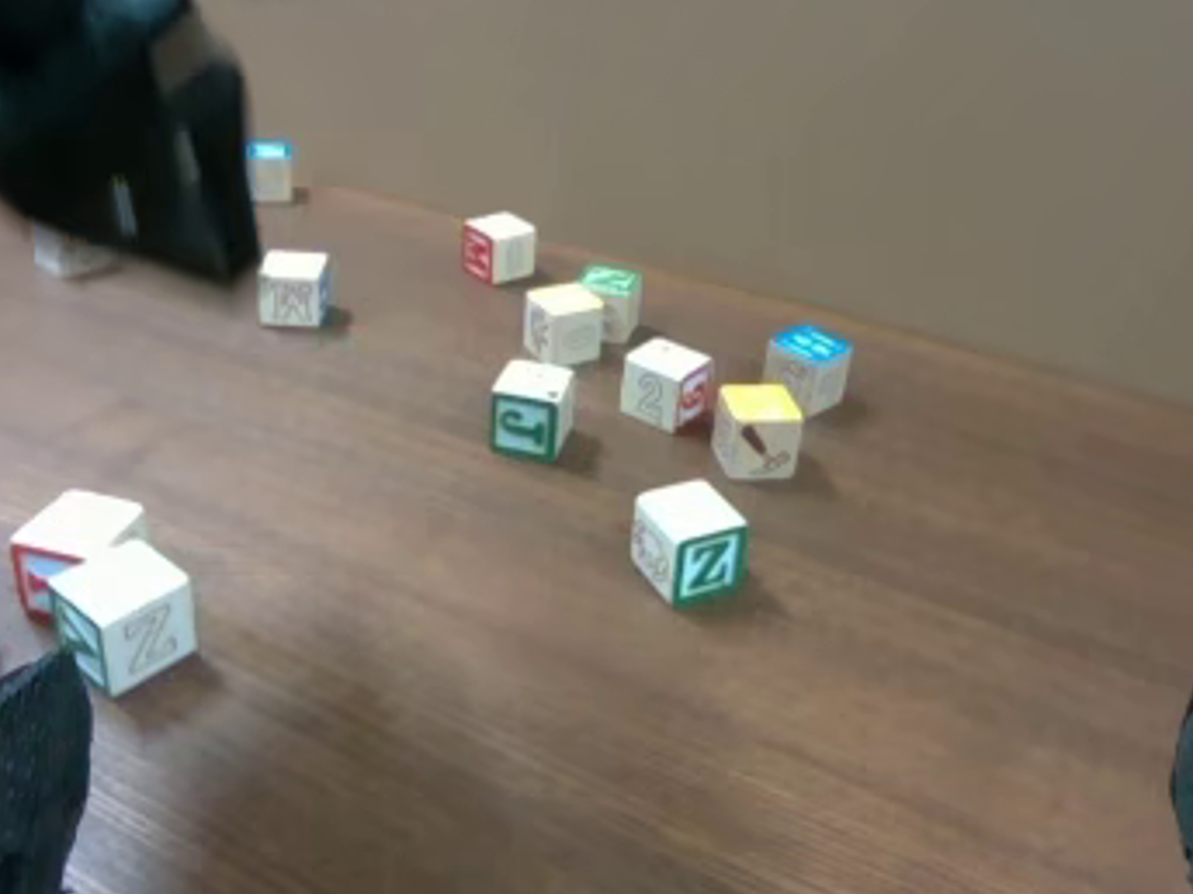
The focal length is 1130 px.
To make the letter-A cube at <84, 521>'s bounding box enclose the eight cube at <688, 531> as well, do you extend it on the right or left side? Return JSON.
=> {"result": "right"}
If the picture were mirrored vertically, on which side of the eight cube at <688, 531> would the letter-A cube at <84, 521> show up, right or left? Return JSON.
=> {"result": "left"}
